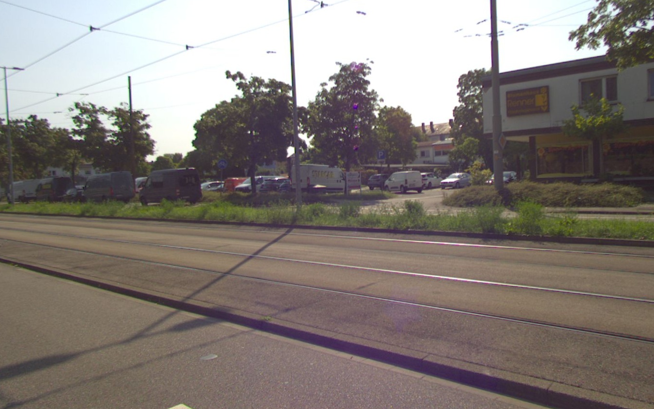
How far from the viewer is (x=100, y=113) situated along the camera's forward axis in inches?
1878

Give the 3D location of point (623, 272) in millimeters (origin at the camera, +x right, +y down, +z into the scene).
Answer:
(4136, 924, 6566)

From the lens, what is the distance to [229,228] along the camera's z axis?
15.9 metres

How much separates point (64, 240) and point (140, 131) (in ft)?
106

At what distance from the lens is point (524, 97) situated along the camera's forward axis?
86.8ft

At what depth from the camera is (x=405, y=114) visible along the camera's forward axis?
55839 millimetres

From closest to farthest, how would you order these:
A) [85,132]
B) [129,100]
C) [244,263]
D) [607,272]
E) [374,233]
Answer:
[607,272] → [244,263] → [374,233] → [129,100] → [85,132]

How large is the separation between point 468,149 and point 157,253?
41.7 m

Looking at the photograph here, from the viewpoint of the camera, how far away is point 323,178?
39041 millimetres

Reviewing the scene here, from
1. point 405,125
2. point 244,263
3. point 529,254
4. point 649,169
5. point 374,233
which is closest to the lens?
point 529,254

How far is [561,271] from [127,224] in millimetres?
17468

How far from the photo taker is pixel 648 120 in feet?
74.6

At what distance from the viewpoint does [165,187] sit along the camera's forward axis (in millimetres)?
34396

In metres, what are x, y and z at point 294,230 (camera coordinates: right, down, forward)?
(-0.96, 0.74, 14.26)

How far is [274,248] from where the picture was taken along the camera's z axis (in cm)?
1073

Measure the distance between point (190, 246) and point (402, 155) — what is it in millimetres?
42915

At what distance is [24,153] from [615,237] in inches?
2511

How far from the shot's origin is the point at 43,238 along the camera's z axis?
15812 mm

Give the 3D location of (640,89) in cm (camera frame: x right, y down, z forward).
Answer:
(1543, -548, 2284)

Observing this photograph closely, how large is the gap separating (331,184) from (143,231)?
80.1 feet

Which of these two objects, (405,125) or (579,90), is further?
(405,125)

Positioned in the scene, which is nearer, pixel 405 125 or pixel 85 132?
pixel 85 132

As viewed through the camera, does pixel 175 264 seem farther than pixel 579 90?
No
